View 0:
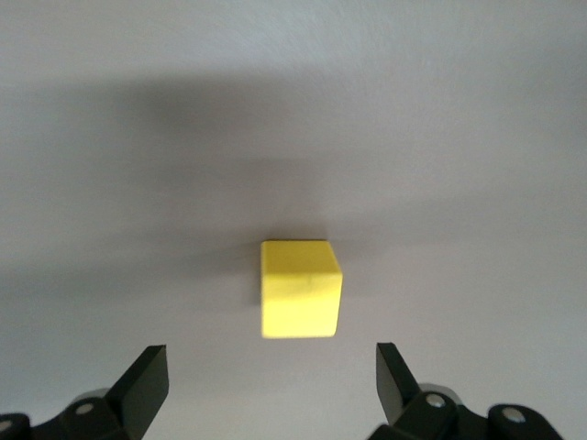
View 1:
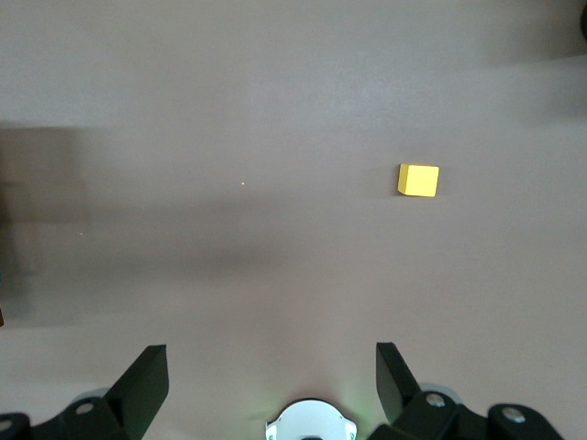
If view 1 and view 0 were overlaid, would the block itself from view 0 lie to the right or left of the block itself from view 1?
left
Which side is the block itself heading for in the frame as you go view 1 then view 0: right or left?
left
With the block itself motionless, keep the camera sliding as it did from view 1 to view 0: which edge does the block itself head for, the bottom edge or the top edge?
the bottom edge
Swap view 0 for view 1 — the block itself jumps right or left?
right
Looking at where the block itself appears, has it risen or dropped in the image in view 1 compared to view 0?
risen
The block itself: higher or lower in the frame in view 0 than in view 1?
lower
